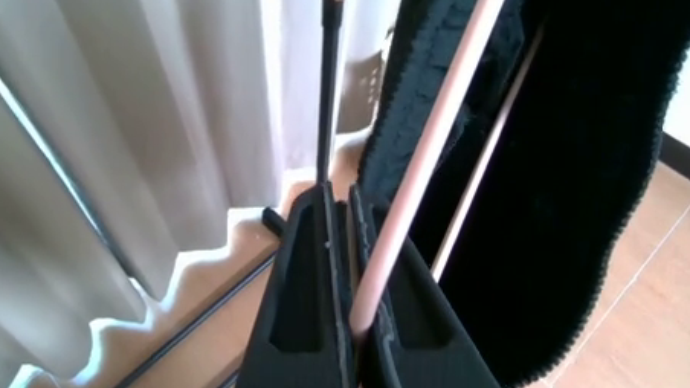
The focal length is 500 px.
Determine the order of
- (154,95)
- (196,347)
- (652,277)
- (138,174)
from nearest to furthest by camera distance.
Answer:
(154,95) < (138,174) < (196,347) < (652,277)

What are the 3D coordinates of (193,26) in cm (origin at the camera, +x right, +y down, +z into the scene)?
(-25.2, -27.5, 81.5)

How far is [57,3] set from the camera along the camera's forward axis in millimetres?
623

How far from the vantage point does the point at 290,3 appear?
0.955m

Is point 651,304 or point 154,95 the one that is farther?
point 651,304

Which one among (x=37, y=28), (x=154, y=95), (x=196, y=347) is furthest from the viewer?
(x=196, y=347)

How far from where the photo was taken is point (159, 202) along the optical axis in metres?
1.029

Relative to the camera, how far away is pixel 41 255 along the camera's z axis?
0.857 meters

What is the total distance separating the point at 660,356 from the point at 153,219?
47.87 inches

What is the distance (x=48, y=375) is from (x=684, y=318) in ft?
5.052

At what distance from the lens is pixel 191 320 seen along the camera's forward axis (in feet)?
3.827

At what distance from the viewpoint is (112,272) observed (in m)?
0.955

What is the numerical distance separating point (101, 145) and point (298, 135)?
0.588m

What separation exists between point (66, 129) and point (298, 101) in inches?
23.64

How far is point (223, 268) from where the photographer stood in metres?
1.255

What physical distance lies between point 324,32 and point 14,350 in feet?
2.737

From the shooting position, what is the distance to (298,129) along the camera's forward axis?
1.266 metres

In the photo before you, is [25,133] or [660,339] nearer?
[25,133]

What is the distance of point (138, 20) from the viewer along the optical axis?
66.3cm

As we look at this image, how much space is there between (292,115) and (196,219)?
34.5cm

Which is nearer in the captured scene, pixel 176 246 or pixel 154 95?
pixel 154 95

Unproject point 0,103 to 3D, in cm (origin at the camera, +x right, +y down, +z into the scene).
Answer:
(-42.8, -11.4, 58.6)

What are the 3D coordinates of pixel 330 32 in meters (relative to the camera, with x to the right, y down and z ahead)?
(-0.021, -0.208, 0.658)
